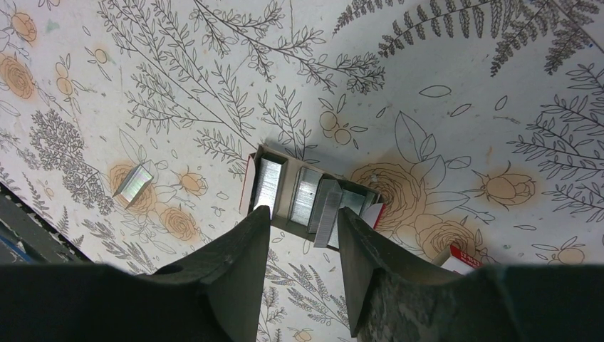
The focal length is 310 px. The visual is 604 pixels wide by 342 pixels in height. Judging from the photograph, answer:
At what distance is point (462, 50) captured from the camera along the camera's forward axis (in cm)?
12.2

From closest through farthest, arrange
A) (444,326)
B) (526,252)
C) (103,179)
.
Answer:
1. (444,326)
2. (526,252)
3. (103,179)

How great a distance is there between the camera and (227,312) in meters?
0.07

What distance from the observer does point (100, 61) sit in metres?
0.18

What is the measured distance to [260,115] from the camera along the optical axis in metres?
0.16

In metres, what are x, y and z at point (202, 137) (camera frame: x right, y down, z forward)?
(-0.059, -0.022, 0.178)

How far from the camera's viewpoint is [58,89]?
0.654ft

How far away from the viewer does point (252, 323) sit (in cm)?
10.4

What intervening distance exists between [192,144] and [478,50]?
152 millimetres

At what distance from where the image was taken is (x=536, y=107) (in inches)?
4.80

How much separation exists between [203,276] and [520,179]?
0.14 m

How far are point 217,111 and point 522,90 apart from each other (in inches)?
5.60

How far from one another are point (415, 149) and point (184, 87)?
0.13 m

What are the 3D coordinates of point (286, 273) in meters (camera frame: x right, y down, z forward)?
(-0.012, 0.064, 0.201)

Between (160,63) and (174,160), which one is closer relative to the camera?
(160,63)

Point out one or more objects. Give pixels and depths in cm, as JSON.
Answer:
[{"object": "small open cardboard tray", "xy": [248, 181], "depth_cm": 16.8}]

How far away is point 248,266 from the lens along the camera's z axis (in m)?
0.09
